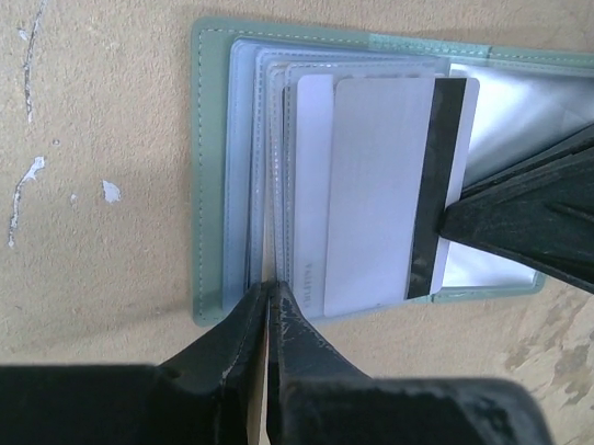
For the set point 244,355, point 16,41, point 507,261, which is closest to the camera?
point 244,355

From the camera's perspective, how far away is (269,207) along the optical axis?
14.8cm

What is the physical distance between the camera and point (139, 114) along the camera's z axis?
5.06 inches

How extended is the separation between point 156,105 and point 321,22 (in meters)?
0.059

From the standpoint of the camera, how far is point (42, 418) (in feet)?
0.099

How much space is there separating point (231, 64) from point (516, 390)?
0.382ft

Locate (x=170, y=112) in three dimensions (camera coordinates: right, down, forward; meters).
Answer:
(-0.039, -0.034, 0.131)

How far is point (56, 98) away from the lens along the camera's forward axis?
120 millimetres

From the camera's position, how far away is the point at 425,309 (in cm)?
19.5

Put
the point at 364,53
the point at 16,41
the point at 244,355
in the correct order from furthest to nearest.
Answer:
the point at 364,53 → the point at 16,41 → the point at 244,355

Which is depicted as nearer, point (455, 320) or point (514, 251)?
point (514, 251)

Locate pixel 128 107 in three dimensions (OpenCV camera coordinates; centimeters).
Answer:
(-5.1, -3.4, 12.7)

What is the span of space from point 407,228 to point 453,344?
0.085m

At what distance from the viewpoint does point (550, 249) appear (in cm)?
14.6

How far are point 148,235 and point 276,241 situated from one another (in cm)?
4.3

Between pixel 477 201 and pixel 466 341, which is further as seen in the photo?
pixel 466 341

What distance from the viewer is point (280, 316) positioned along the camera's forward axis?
0.354 ft

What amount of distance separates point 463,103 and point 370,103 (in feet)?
0.119

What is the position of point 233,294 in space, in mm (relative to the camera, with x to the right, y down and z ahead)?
(-24, 27, 160)

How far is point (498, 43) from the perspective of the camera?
0.161 m

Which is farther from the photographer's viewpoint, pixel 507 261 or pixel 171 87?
pixel 507 261

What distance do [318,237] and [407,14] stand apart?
8.2cm

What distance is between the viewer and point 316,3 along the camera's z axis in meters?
0.135
